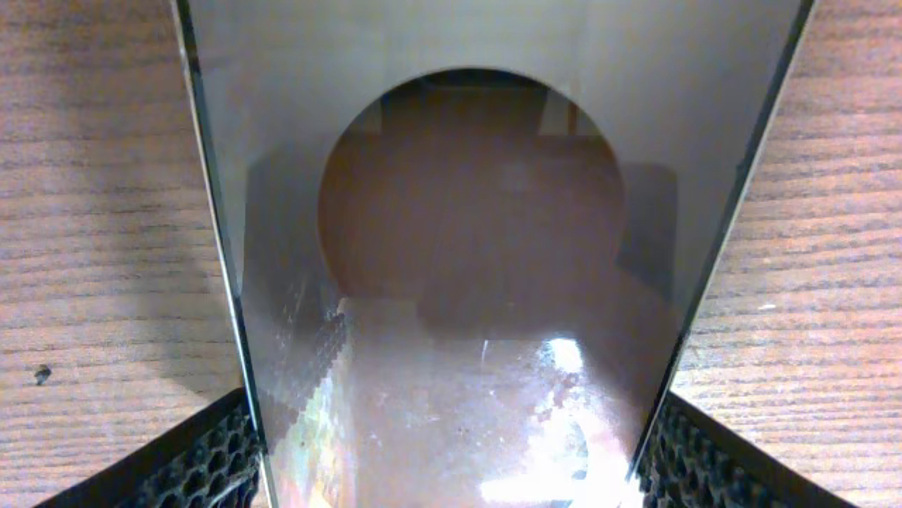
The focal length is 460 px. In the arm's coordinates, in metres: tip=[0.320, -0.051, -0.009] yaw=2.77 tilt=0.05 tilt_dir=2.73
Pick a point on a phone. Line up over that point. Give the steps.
Phone: pixel (465, 212)
Where the gripper would land: (449, 410)
Offset right in the image ≈ 0.003 m
Offset up in the image ≈ 0.045 m
Image right, in the arm's axes = (cos(yaw), sin(yaw)) = (cos(2.77), sin(2.77)) = (-0.932, 0.363)
Image up, in the arm's axes = (-sin(yaw), cos(yaw)) = (-0.363, -0.932)
Move = offset right · image right + offset up · image up = 0.003 · (-0.932, 0.363) + 0.045 · (-0.363, -0.932) = (-0.019, -0.041) m
Target = tip + move = (0.320, -0.051) + (-0.019, -0.041) = (0.301, -0.092) m
Length of the move = √((-0.019)² + (-0.041)²) = 0.045 m
Lined up to begin with (within 0.02 m)? 0.045 ≥ 0.02, so no
